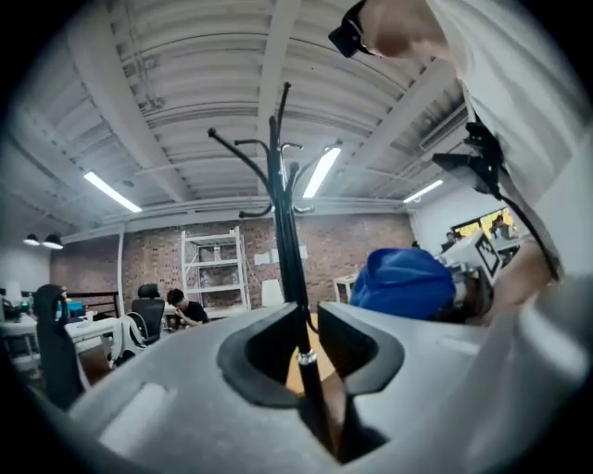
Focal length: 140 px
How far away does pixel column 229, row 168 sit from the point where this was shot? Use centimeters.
~201.6 cm
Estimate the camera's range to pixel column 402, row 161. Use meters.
~2.244 m
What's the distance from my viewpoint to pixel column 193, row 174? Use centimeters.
~188.8 cm
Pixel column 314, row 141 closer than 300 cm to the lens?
yes
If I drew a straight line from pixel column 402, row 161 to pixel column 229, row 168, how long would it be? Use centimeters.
~325.9 cm
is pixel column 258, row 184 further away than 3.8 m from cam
no
